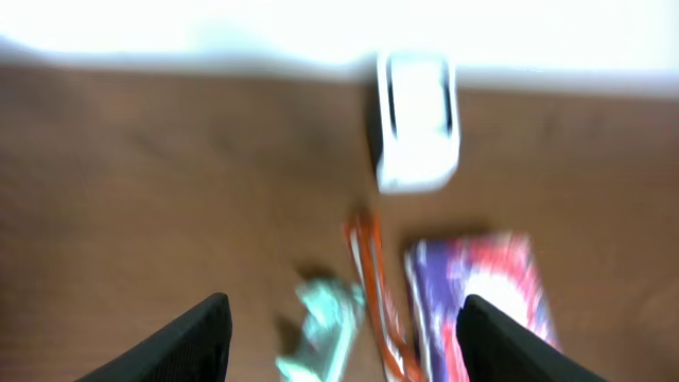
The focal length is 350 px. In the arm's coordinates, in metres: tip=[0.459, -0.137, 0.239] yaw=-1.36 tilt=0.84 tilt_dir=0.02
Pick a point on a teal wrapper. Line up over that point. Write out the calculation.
Teal wrapper: at (333, 300)
Where the gripper would land: (286, 320)
Gap right in the image ≈ 0.037 m
Gap up in the image ≈ 0.016 m
Image right, in the arm's axes = (cos(yaw), sin(yaw)) = (cos(-1.36), sin(-1.36)) = (0.209, -0.978)
Image up, in the arm's axes = (-sin(yaw), cos(yaw)) = (0.978, 0.209)
Move = gap right × image right + gap up × image up = 0.037 × (0.209, -0.978) + 0.016 × (0.978, 0.209) = (0.023, -0.033) m
New position = tip + move = (0.459, -0.137) + (0.023, -0.033) = (0.482, -0.170) m
Length of the move = √(0.023² + (-0.033)²) = 0.040 m
Lined up already (within 0.02 m)? 0.040 ≥ 0.02, so no
